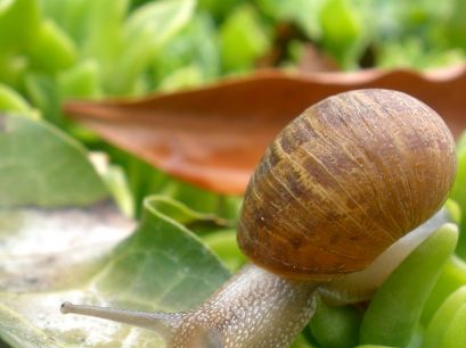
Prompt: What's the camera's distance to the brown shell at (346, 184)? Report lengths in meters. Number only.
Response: 0.141

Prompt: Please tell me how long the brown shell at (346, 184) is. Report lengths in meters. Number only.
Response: 0.028

